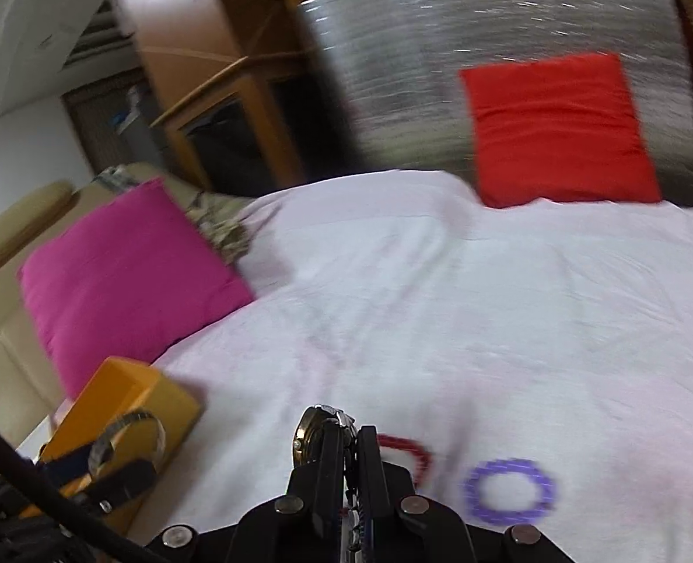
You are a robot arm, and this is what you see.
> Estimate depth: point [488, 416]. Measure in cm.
Approximately 23.6 centimeters
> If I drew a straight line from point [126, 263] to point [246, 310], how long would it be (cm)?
Approximately 23.1 centimeters
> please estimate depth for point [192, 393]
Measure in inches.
Approximately 15.6 inches
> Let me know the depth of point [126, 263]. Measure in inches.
Approximately 20.7 inches
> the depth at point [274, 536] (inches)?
Approximately 2.2 inches
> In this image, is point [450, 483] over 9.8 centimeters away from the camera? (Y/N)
Y
